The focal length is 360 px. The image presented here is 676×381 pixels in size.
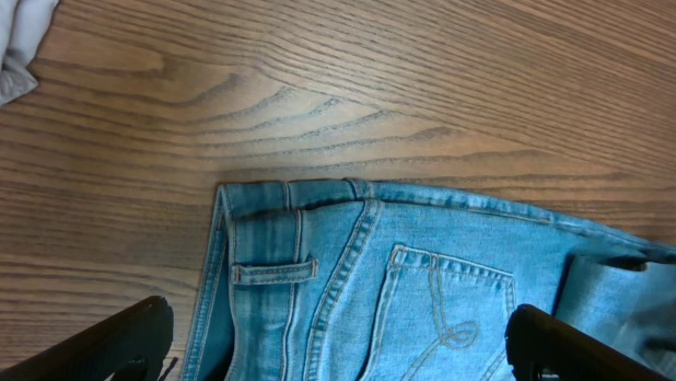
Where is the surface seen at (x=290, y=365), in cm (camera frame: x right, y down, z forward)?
(-2.9, 10.7, 21.6)

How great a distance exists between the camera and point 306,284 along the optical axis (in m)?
0.21

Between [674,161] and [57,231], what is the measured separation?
0.48 metres

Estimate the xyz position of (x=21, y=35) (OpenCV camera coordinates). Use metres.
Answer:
(-0.156, -0.076, 0.176)

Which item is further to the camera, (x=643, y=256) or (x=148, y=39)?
(x=643, y=256)

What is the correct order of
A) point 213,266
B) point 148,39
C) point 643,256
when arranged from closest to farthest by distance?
point 148,39 → point 213,266 → point 643,256

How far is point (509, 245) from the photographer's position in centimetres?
26.6

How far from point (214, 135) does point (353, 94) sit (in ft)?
0.29

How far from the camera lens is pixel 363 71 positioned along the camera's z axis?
227mm

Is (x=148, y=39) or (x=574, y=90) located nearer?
(x=148, y=39)

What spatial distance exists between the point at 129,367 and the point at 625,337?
0.36m

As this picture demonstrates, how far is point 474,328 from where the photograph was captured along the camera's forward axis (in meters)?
0.28

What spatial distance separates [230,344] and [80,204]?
124 millimetres

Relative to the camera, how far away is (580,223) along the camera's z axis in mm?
292

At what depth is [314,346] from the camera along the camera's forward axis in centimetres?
22.3

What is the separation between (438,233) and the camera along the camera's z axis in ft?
0.79

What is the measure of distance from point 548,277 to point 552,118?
0.13m

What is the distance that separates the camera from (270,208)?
0.21m

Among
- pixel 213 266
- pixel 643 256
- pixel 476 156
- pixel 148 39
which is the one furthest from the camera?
pixel 643 256

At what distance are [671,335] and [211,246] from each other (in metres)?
0.36

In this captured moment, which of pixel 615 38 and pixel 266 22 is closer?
pixel 266 22

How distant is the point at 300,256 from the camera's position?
0.20 meters

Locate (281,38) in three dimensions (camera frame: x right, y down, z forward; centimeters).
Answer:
(-3.3, -9.0, 21.1)
